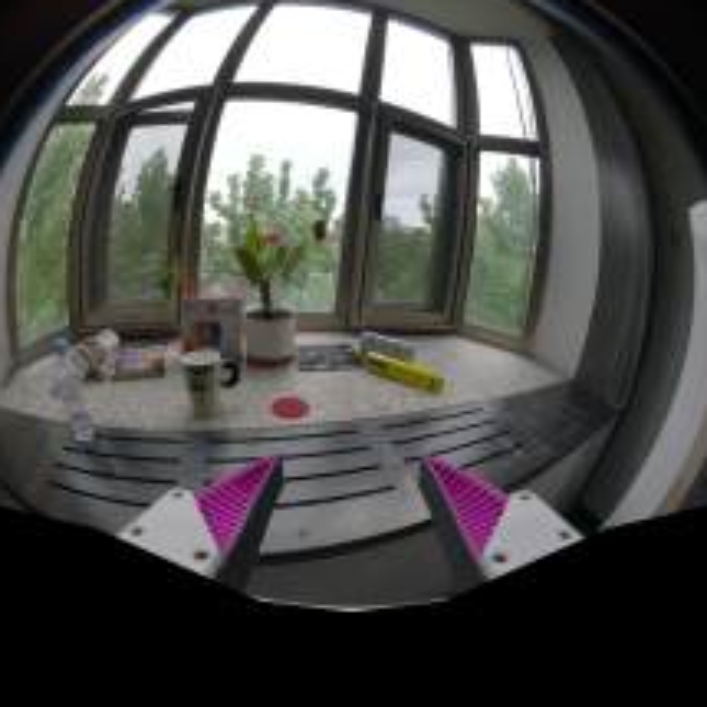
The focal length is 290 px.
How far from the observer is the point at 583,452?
2.117 ft

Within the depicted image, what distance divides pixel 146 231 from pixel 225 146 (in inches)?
19.47

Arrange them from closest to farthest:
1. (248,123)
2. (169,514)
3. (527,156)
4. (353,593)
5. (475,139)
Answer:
1. (169,514)
2. (353,593)
3. (248,123)
4. (527,156)
5. (475,139)

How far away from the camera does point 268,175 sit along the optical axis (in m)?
1.011

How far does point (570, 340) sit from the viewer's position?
1.068m

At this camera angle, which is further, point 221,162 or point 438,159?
point 438,159

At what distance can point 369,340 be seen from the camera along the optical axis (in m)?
1.022

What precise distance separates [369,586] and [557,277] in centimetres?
143.7

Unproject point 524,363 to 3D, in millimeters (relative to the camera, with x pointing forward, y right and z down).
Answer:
(1186, 806, 48)

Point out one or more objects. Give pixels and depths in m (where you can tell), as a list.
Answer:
- potted green plant (268, 287): 0.857 m
- curved bay window (297, 149)

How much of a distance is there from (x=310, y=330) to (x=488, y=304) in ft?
3.150

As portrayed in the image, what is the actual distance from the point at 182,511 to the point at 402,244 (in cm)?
137.3

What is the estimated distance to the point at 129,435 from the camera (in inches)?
17.54

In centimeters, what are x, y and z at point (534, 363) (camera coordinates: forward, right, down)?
(120.7, 88.5, 5.0)

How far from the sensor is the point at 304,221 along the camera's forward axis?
114.3 centimetres

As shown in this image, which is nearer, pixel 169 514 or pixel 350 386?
pixel 169 514

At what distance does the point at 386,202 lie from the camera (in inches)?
46.60

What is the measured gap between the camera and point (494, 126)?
3.518 feet
